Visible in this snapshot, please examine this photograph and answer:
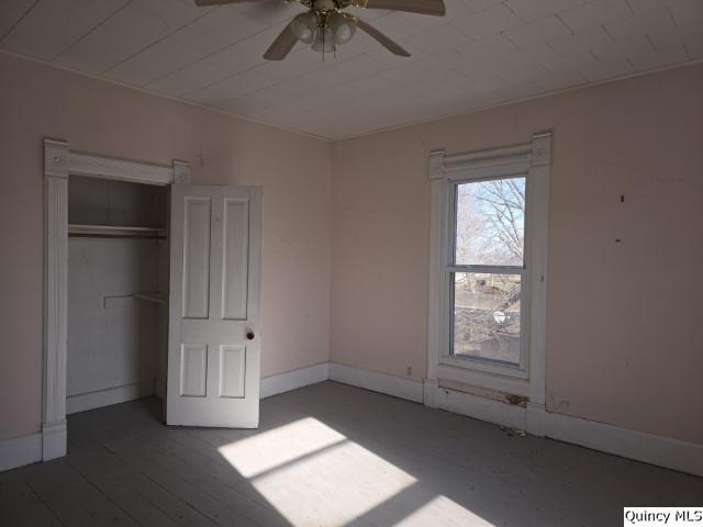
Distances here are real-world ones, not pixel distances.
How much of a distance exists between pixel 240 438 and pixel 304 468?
73 centimetres

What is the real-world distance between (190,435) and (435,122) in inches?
139

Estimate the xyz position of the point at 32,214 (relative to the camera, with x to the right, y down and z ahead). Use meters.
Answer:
(-2.19, -0.34, 3.12)

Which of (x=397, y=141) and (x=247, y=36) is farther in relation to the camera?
(x=397, y=141)

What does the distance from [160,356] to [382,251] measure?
2522 millimetres

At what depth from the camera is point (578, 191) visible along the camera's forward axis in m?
3.55

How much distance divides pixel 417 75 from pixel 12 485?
12.5 feet

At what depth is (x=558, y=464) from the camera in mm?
3191

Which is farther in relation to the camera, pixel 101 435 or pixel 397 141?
pixel 397 141

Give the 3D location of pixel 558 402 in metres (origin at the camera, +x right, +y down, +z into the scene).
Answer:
(1.65, 1.11, 3.63)

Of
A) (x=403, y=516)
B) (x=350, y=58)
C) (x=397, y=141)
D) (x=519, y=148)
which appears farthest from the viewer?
(x=397, y=141)

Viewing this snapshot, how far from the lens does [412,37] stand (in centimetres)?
275

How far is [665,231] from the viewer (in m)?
3.18

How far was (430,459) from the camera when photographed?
3268mm

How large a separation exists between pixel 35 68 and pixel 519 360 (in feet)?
14.0

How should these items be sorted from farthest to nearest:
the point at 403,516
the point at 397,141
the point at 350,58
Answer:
the point at 397,141
the point at 350,58
the point at 403,516

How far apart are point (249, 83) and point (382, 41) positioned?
67.5 inches

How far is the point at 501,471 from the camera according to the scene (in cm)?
309

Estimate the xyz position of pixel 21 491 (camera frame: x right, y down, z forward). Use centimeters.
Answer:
(-199, 137, 274)

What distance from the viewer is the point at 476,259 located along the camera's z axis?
4.19 m

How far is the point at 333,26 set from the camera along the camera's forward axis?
2.06 metres

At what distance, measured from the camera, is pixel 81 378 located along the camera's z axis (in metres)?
4.21

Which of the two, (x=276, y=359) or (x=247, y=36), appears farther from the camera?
(x=276, y=359)
